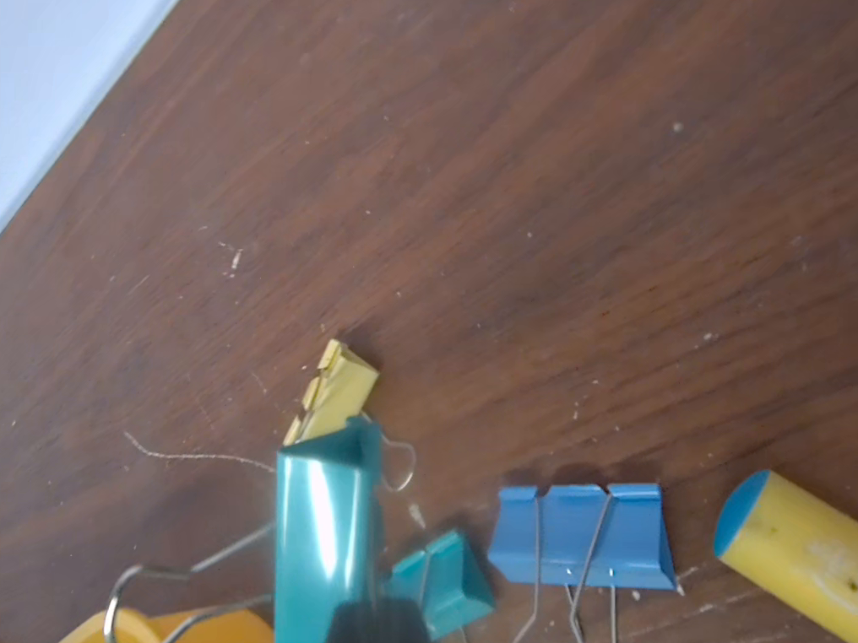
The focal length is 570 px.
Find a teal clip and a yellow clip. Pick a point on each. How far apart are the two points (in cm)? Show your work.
Teal clip: at (328, 511), depth ≈ 11.6 cm
Yellow clip: at (339, 388), depth ≈ 23.4 cm
Gap in the image plane ≈ 0.9 cm
Depth gap = 23.4 - 11.6 = 11.8 cm
Straight-line distance = √(gap in the image plane² + depth gap²) = √(0.9² + 11.8²) = 11.8 cm
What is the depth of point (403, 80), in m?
0.261
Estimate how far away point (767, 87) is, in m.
0.174
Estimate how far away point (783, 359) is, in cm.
16.1
